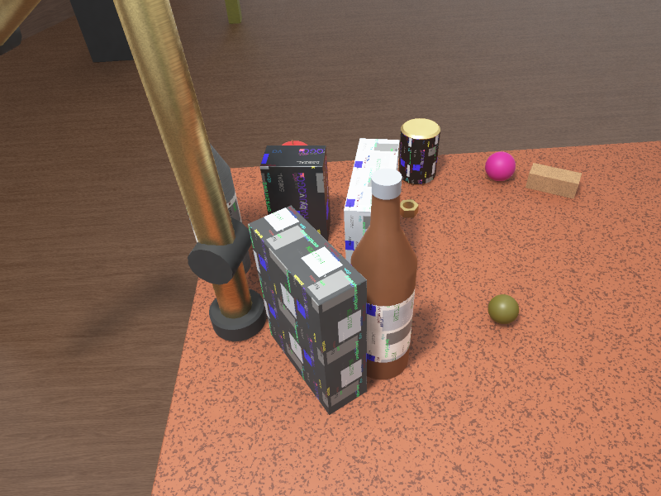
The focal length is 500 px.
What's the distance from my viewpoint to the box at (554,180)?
about 92.6 cm
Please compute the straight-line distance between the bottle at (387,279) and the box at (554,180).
about 54.7 cm
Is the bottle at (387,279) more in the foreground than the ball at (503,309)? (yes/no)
yes
